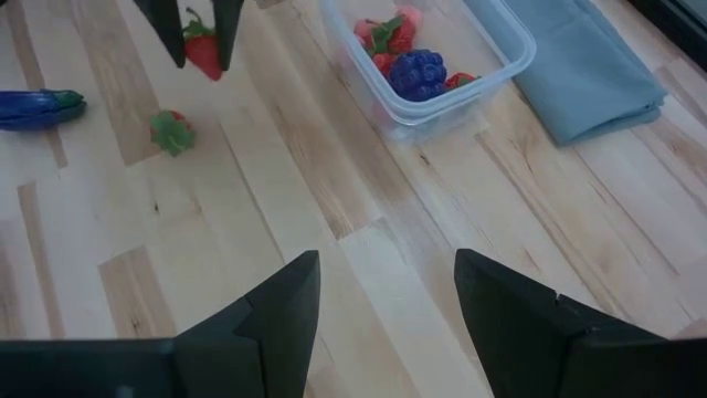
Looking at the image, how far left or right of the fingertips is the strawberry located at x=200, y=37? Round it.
5 inches to the left
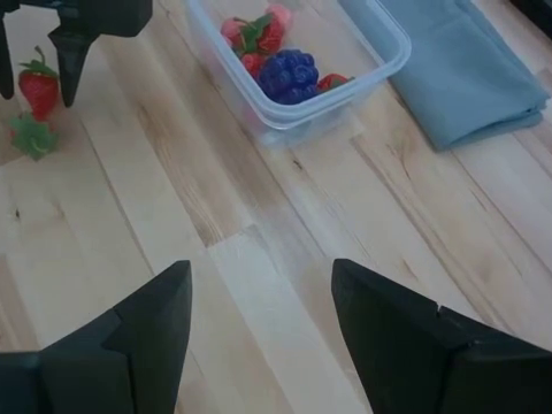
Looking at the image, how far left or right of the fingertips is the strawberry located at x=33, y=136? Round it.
7 inches to the left
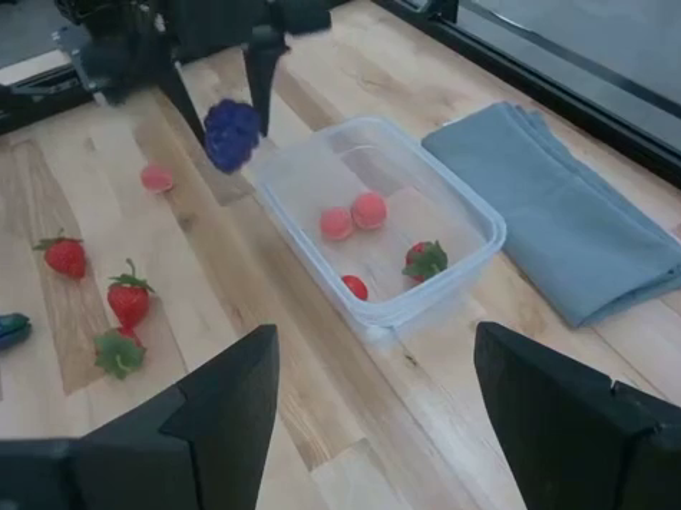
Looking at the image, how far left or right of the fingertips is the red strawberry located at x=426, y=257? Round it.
2 inches to the right
